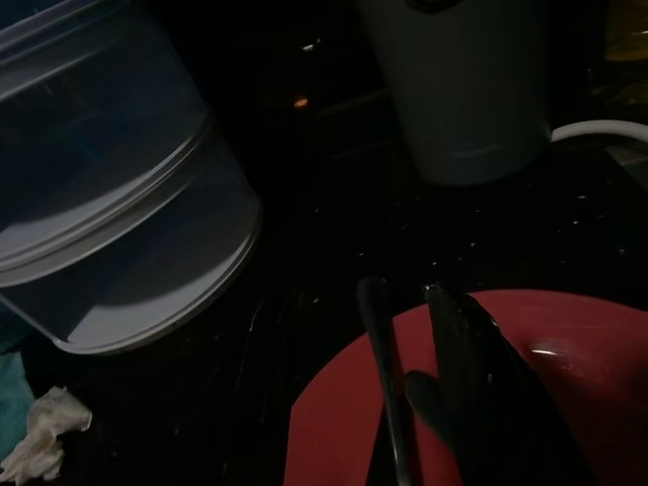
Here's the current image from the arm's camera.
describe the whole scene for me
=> A dimly lit dark surface with small specks on it, with a round red plate or dish at the bottom right and dark gripper-like shapes over it. Clear stacked containers with pale rims are on the left, and a grey cylindrical object stands at the top right. A crumpled whitish item and some teal cloth-like material are in the bottom left corner.
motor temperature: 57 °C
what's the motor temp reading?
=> The motor temperature is 57 °C.
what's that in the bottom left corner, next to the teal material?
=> It's a crumpled whitish item that looks like a used tissue or wipe.
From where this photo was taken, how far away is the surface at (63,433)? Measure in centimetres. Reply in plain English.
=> It's roughly 27.5 cm from the lens.
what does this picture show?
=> A dark countertop-like surface with a red plate, clear stacked containers and a grey cylindrical object in low light.
